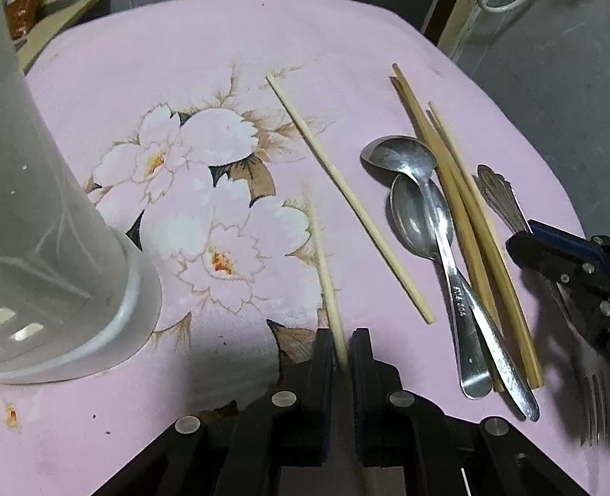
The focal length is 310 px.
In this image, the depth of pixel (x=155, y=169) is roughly 15.0 centimetres.
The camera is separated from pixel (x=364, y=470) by 9.7 centimetres.
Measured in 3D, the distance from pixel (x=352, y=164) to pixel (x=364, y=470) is 15.1 centimetres.
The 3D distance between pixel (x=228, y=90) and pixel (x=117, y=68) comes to 12.0 centimetres.
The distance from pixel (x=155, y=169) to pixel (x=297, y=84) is 11.3 centimetres.
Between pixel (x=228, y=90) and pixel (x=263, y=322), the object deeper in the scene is pixel (x=228, y=90).
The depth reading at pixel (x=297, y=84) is 19.6 centimetres.
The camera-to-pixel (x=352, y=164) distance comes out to 16.7 centimetres.
